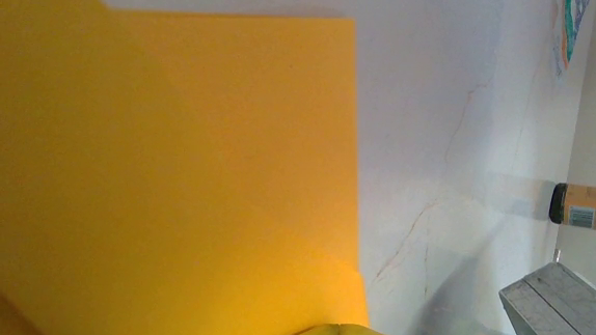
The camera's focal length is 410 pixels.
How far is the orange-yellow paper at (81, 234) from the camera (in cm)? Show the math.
True span ≈ 3.5 cm
Edges: (12, 302), (209, 109)
Apparent span = √((209 − 12)² + (302 − 109)²) = 276 px
Depth = focal length × true span ÷ apparent span = 410 × 3.5 ÷ 276 = 5.2 cm
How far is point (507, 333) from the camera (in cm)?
33.7
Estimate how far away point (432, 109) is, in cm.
13.1
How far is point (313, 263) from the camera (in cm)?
9.1
